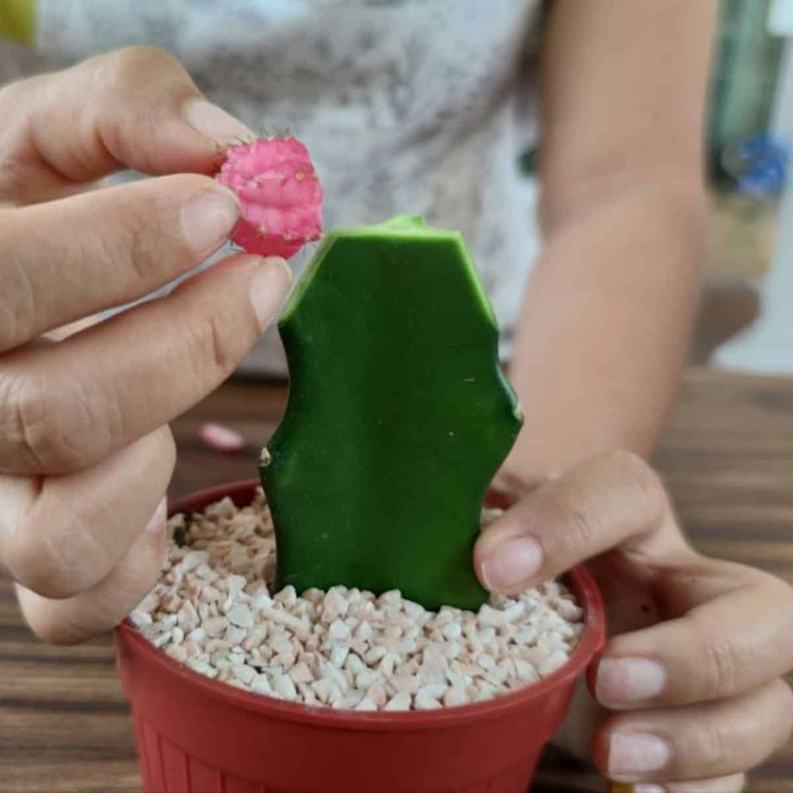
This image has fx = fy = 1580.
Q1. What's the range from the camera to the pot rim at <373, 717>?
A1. approximately 34.7 centimetres

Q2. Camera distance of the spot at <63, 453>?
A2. approximately 34.4 centimetres

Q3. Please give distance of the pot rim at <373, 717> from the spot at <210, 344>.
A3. approximately 9.0 centimetres

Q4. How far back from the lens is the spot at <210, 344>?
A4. approximately 35.4 centimetres

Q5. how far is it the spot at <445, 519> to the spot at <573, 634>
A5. approximately 4.3 centimetres

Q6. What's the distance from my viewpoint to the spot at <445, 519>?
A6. approximately 40.0 centimetres

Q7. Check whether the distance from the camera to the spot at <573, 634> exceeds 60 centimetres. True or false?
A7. false

